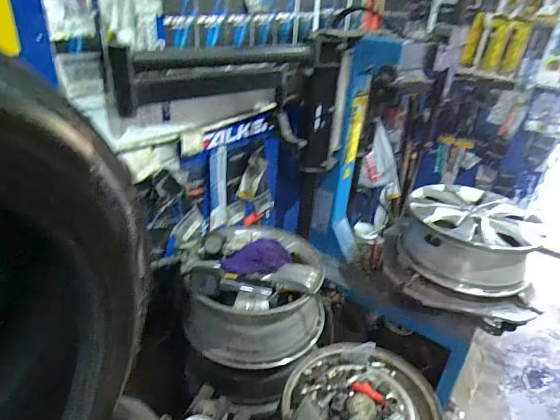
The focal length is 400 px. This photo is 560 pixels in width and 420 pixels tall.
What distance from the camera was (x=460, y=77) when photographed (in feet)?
7.234

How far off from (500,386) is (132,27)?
2.039m

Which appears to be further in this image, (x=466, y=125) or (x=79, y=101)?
(x=466, y=125)

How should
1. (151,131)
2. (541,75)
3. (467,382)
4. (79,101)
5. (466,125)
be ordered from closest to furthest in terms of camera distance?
1. (79,101)
2. (151,131)
3. (467,382)
4. (541,75)
5. (466,125)

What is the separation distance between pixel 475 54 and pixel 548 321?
1.516 metres

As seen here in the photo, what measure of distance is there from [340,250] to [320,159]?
46.9cm

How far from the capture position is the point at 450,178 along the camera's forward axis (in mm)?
2483

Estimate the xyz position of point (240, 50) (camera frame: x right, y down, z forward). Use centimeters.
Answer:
(-11.5, -46.4, 115.7)

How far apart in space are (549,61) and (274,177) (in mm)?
1522

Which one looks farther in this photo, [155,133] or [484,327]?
[484,327]

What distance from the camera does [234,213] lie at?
1402 millimetres

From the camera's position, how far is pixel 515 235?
125.9cm

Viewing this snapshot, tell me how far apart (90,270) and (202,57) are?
0.738m

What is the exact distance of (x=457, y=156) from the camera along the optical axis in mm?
2401

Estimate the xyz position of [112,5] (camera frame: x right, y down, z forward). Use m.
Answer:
(-0.349, -0.426, 0.825)

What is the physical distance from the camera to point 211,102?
114.9cm

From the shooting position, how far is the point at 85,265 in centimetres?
50.1

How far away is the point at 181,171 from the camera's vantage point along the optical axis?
1138mm

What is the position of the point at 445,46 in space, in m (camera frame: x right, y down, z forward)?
(0.638, -0.630, 1.539)

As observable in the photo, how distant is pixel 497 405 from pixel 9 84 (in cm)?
206.6

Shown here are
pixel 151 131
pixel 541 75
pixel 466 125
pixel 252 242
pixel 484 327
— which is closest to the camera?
pixel 151 131

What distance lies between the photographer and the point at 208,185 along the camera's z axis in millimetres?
1259
